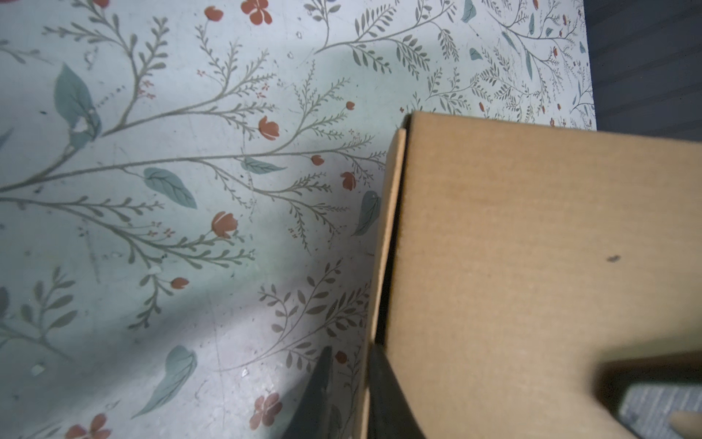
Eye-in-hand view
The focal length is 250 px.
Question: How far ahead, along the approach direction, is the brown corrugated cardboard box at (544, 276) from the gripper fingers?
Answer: Approx. 0.9 centimetres

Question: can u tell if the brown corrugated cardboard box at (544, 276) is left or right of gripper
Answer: Right

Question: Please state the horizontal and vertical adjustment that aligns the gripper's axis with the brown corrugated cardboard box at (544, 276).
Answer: Right: 7.1 centimetres, up: 3.0 centimetres

